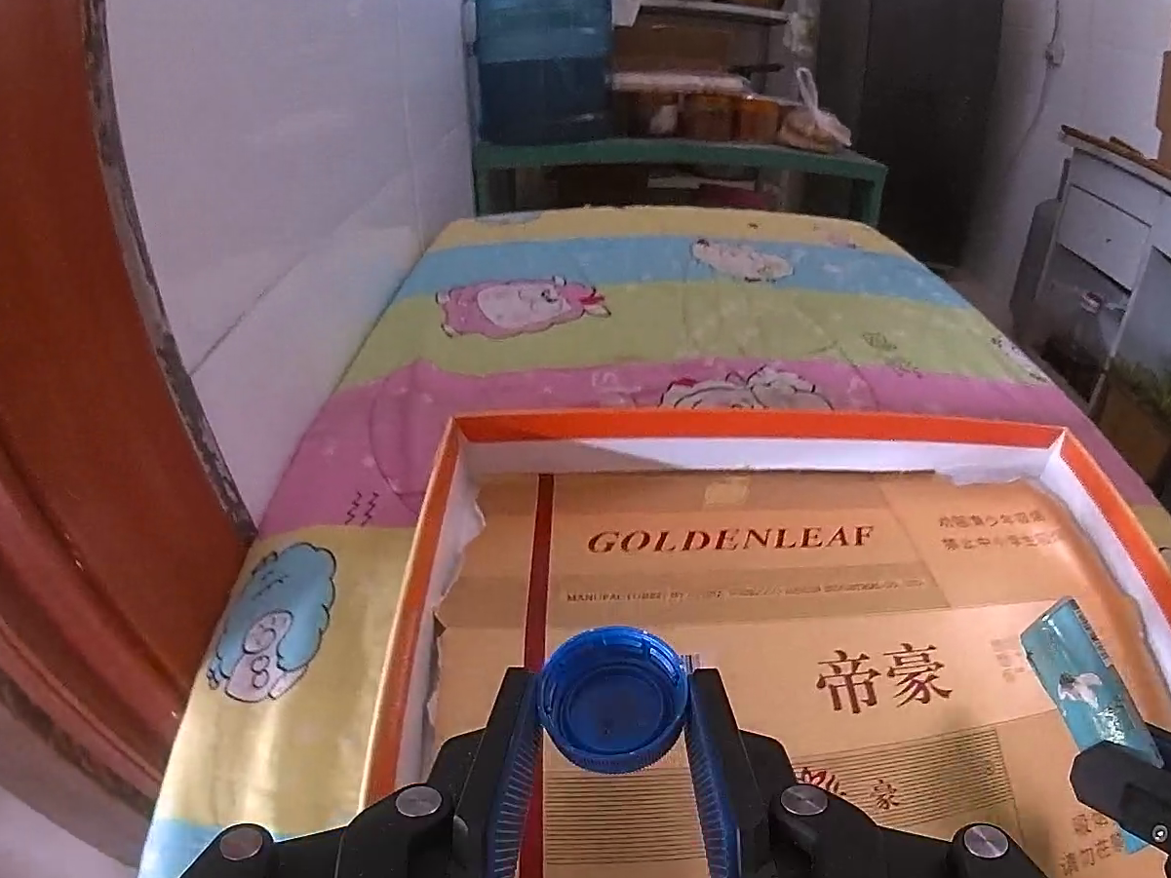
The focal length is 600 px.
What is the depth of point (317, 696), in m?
0.18
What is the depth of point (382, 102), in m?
0.40
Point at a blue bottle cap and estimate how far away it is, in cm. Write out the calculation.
Position in the image: (614, 687)
Edge pixels: (613, 627), (613, 773)
Span in the image = 773 - 627 = 146 px
Actual span ≈ 3.0 cm
Distance from the camera = focal length * actual span / span in the image = 600 * 3.0 / 146 = 12.3 cm
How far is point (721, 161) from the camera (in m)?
0.97
